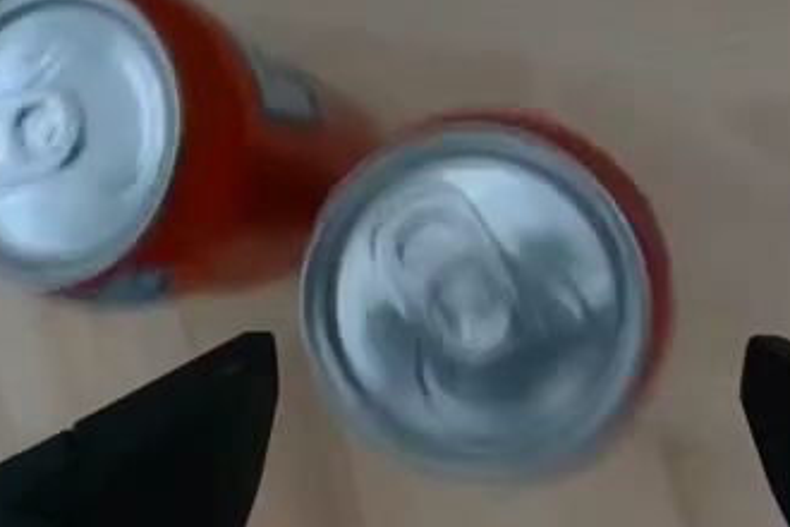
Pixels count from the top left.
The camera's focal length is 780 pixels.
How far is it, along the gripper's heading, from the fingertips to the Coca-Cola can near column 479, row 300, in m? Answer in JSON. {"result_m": 0.011}
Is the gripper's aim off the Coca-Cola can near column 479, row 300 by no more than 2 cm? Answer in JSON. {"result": true}
